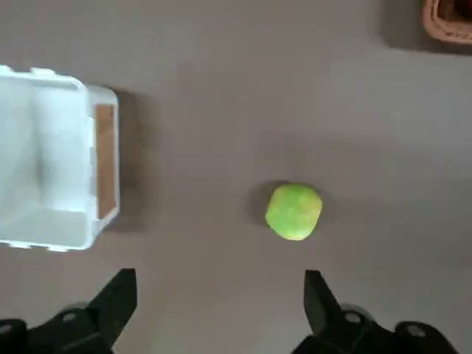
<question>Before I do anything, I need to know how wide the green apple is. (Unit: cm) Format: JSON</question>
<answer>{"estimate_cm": 7.3}</answer>
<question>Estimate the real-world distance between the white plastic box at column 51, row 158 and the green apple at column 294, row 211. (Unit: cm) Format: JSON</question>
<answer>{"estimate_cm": 38.6}</answer>
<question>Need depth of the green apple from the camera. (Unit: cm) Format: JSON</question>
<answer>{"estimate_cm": 39.2}</answer>
